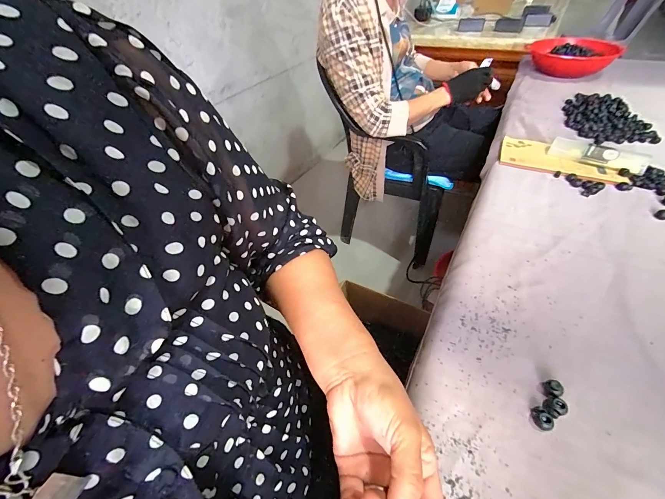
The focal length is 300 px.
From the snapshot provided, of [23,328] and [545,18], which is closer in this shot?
[23,328]

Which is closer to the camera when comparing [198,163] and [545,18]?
[198,163]

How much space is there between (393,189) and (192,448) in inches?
35.45

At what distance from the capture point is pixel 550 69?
96.0 cm

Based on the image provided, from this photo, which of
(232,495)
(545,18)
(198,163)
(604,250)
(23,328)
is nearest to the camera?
(23,328)

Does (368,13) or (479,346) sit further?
(368,13)

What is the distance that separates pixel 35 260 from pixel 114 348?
0.051 meters

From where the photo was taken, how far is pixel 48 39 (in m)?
0.144

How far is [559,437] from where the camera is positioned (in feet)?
0.900

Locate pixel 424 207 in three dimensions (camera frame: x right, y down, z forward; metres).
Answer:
(0.293, -0.136, 0.947)

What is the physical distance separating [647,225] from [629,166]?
0.175 m

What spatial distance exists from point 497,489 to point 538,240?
338mm

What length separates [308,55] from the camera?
154.5 centimetres

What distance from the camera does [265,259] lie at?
32.3 cm

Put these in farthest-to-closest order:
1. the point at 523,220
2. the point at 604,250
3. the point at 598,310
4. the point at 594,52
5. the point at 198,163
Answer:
the point at 594,52 → the point at 523,220 → the point at 604,250 → the point at 598,310 → the point at 198,163

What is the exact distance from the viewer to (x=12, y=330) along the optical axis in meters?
0.129

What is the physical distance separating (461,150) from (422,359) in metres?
0.791

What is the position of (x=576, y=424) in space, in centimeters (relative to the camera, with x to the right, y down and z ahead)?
(23.1, 16.6, 28.0)

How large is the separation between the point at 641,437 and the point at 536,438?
9.2cm

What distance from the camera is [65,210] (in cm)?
14.0

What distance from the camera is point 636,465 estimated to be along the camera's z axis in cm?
25.7

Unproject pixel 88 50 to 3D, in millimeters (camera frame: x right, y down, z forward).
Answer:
(-124, -102, 151)

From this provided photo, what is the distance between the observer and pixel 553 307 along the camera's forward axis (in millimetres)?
365
